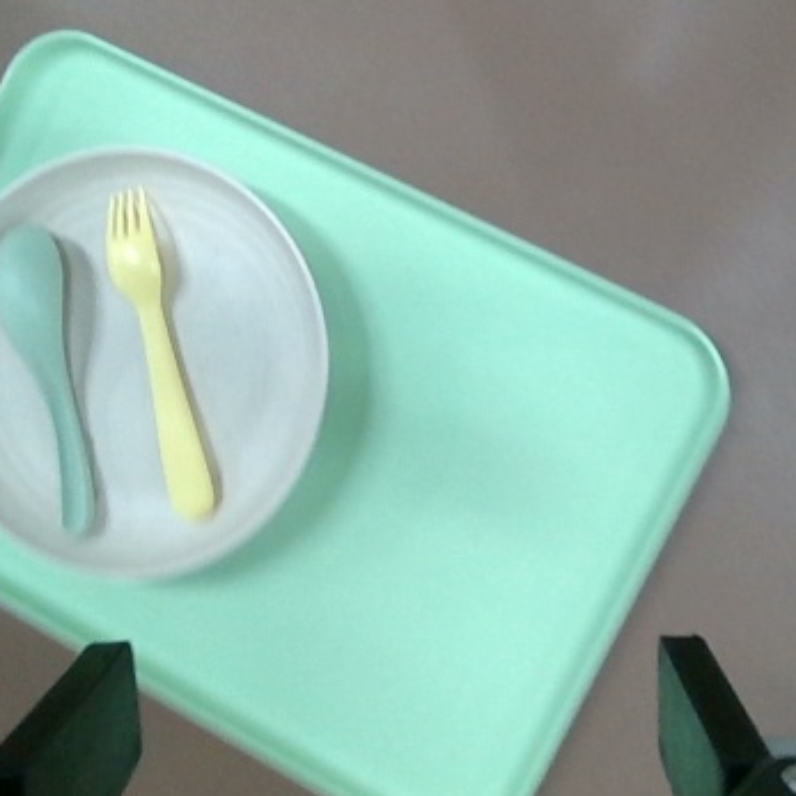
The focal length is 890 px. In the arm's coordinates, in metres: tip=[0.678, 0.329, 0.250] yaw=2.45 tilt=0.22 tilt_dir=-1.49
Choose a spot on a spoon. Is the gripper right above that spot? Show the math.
Spoon: pixel (26, 260)
Spot straight below the gripper: (510, 482)
Gap right in the image ≈ -0.213 m
Gap up in the image ≈ 0.102 m
Image right, in the arm's axes = (cos(yaw), sin(yaw)) = (cos(2.45), sin(2.45)) = (-0.770, 0.638)
Image up, in the arm's axes = (-sin(yaw), cos(yaw)) = (-0.638, -0.770)
Move = gap right * image right + gap up * image up = -0.213 * (-0.770, 0.638) + 0.102 * (-0.638, -0.770) = (0.099, -0.214) m
Target = tip + move = (0.678, 0.329) + (0.099, -0.214) = (0.777, 0.115) m
Distance to move = sqrt(0.099^2 + (-0.214)^2) = 0.236 m
Lined up (within 0.02 m)? 0.236 >= 0.02, so no
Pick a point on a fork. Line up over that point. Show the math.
Fork: pixel (134, 258)
Spot straight below the gripper: (510, 482)
Gap right in the image ≈ -0.169 m
Gap up in the image ≈ 0.104 m
Image right, in the arm's axes = (cos(yaw), sin(yaw)) = (cos(2.45), sin(2.45)) = (-0.770, 0.638)
Image up, in the arm's axes = (-sin(yaw), cos(yaw)) = (-0.638, -0.770)
Move = gap right * image right + gap up * image up = -0.169 * (-0.770, 0.638) + 0.104 * (-0.638, -0.770) = (0.064, -0.188) m
Target = tip + move = (0.678, 0.329) + (0.064, -0.188) = (0.742, 0.141) m
Distance to move = sqrt(0.064^2 + (-0.188)^2) = 0.199 m
Lined up before the move (within 0.02 m)? 0.199 >= 0.02, so no
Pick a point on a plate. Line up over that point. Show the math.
Plate: pixel (239, 283)
Spot straight below the gripper: (510, 482)
Gap right in the image ≈ -0.126 m
Gap up in the image ≈ 0.093 m
Image right, in the arm's axes = (cos(yaw), sin(yaw)) = (cos(2.45), sin(2.45)) = (-0.770, 0.638)
Image up, in the arm's axes = (-sin(yaw), cos(yaw)) = (-0.638, -0.770)
Move = gap right * image right + gap up * image up = -0.126 * (-0.770, 0.638) + 0.093 * (-0.638, -0.770) = (0.038, -0.152) m
Target = tip + move = (0.678, 0.329) + (0.038, -0.152) = (0.716, 0.177) m
Distance to move = sqrt(0.038^2 + (-0.152)^2) = 0.157 m
Lined up before the move (within 0.02 m)? 0.157 >= 0.02, so no
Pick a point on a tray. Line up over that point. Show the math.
Tray: pixel (398, 648)
Spot straight below the gripper: (510, 482)
Gap right in the image ≈ -0.053 m
Gap up in the image ≈ -0.076 m
Image right, in the arm's axes = (cos(yaw), sin(yaw)) = (cos(2.45), sin(2.45)) = (-0.770, 0.638)
Image up, in the arm's axes = (-sin(yaw), cos(yaw)) = (-0.638, -0.770)
Move = gap right * image right + gap up * image up = -0.053 * (-0.770, 0.638) + (-0.076) * (-0.638, -0.770) = (0.089, 0.025) m
Target = tip + move = (0.678, 0.329) + (0.089, 0.025) = (0.767, 0.354) m
Distance to move = sqrt(0.089^2 + 0.025^2) = 0.092 m
Lined up before the move (within 0.02 m)? 0.092 >= 0.02, so no
